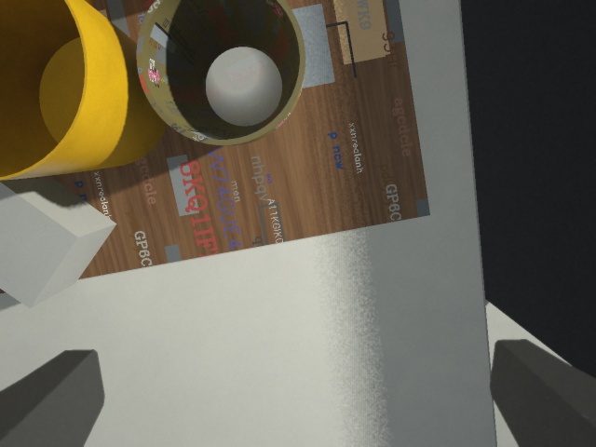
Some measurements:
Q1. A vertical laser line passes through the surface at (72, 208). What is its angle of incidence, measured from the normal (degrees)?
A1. 90

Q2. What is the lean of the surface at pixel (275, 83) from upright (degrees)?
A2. 90

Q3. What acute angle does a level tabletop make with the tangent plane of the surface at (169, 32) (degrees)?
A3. 86

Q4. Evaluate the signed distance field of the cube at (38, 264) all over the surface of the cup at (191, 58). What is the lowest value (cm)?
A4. 8.4

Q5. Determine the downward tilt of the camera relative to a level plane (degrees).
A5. 82

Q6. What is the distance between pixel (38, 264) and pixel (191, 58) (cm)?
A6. 14.3

